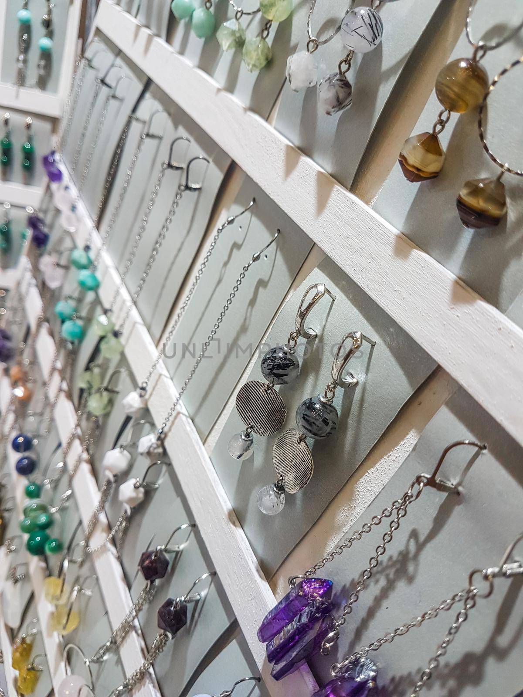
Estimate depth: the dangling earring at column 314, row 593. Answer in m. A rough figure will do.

0.18 m

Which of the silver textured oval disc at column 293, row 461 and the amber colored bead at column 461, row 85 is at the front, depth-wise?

The amber colored bead

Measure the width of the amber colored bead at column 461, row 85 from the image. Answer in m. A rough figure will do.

0.01 m

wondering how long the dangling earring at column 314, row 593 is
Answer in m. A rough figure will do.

0.07 m

